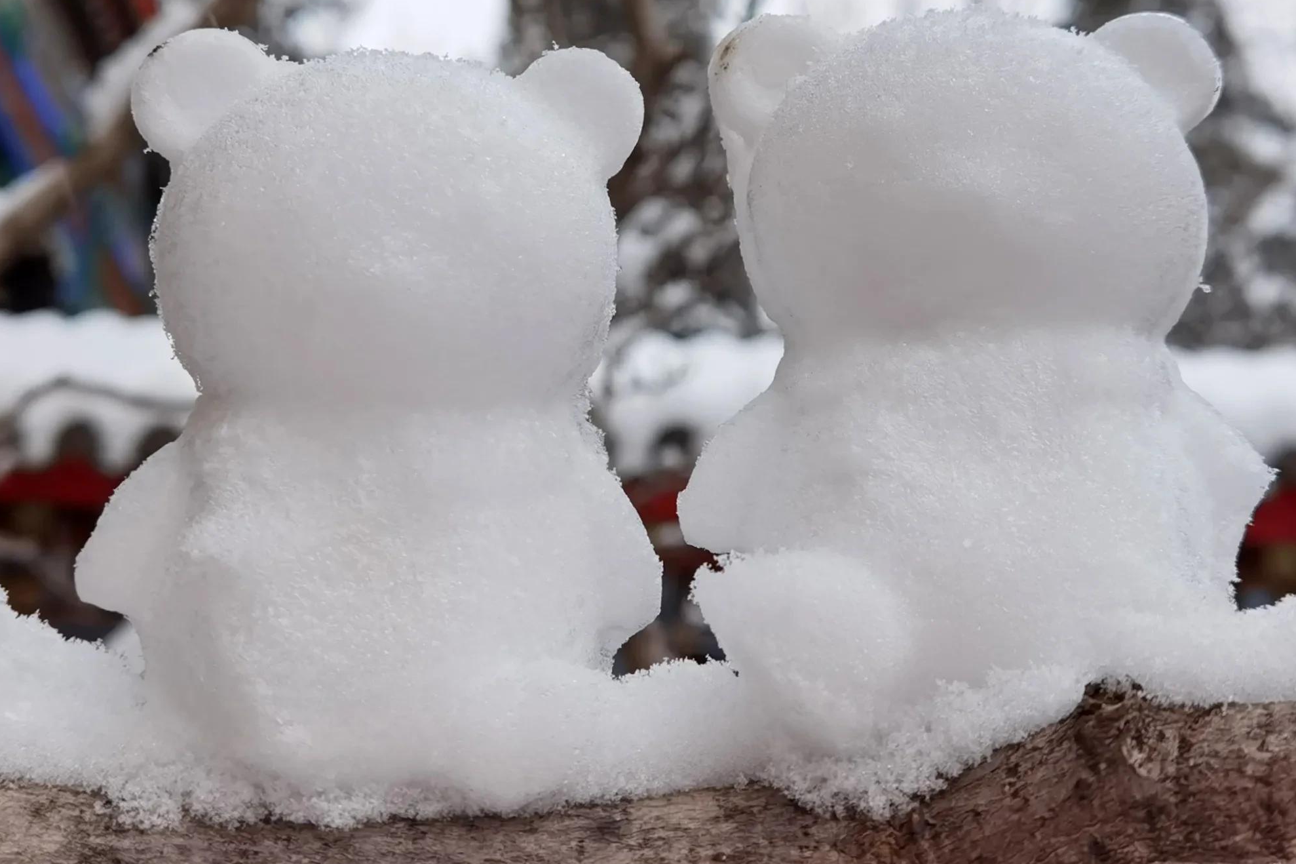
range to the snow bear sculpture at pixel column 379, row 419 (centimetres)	31.9
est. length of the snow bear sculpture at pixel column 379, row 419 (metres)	0.105
